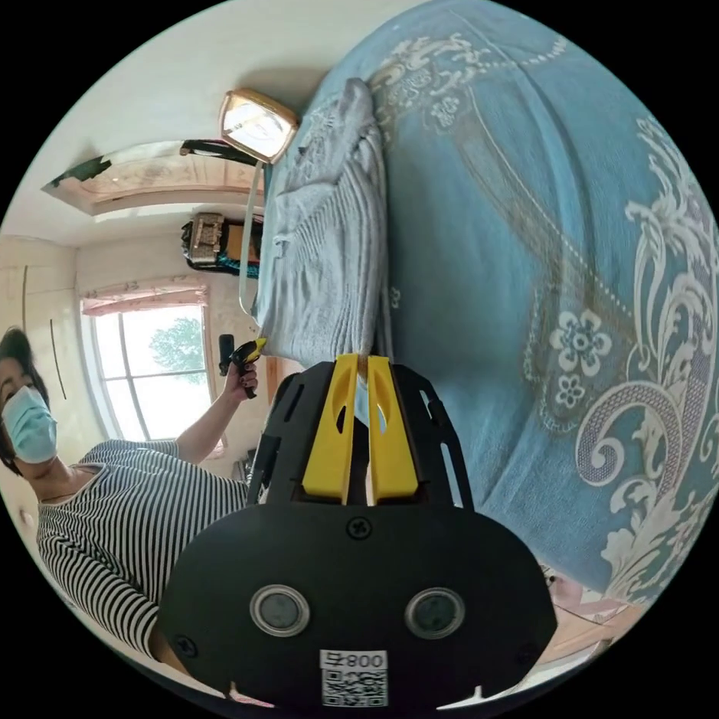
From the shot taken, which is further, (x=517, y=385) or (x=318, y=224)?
(x=318, y=224)

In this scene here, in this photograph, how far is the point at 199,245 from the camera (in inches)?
61.31

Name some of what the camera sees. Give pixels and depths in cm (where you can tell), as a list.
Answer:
- bedspread (564, 257)
- recessed ceiling panel (158, 177)
- shirt (334, 242): 27.5 cm
- pink valance (152, 297)

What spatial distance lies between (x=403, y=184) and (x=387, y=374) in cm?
21.3

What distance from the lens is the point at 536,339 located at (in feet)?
0.341

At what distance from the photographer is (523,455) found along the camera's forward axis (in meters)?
0.106

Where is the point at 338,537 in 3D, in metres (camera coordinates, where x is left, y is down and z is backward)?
(0.005, 0.043, -0.041)

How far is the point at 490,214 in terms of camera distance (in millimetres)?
118

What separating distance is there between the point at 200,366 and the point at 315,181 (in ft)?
10.953

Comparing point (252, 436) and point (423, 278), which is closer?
point (423, 278)

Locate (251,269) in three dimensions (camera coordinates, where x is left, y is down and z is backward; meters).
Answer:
(1.246, -1.044, -2.175)

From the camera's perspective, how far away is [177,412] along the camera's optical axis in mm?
2680

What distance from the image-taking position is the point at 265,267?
0.818 metres

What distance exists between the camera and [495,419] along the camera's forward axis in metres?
0.125

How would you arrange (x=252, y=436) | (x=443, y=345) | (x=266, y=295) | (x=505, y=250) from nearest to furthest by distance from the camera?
(x=505, y=250), (x=443, y=345), (x=266, y=295), (x=252, y=436)

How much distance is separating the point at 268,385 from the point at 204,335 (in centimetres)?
122.9

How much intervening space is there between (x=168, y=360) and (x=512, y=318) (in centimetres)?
370.2

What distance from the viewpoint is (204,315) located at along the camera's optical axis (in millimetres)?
2420
